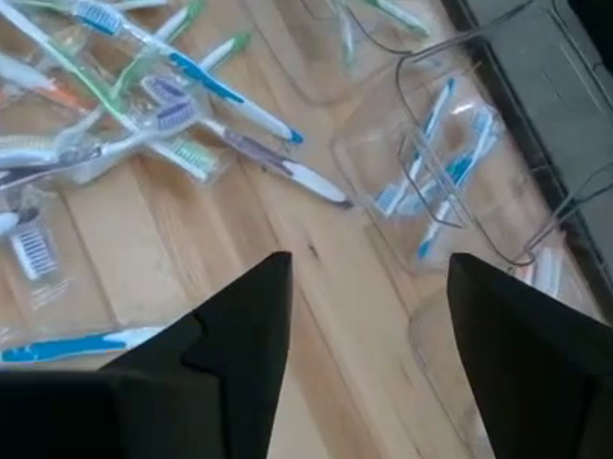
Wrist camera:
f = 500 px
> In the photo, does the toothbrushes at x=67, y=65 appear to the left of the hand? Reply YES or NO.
YES
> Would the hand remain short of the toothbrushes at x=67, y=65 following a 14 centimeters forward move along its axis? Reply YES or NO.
YES
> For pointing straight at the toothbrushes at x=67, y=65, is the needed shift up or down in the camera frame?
Up
